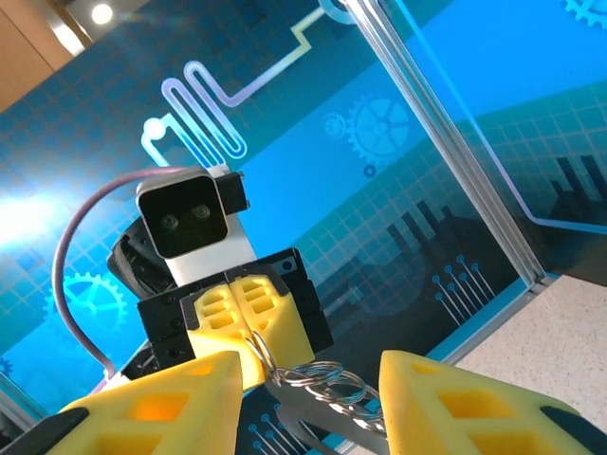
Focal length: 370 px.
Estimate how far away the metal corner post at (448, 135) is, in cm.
74.0
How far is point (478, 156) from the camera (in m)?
0.78
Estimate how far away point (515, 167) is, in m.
0.70
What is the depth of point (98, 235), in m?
0.72
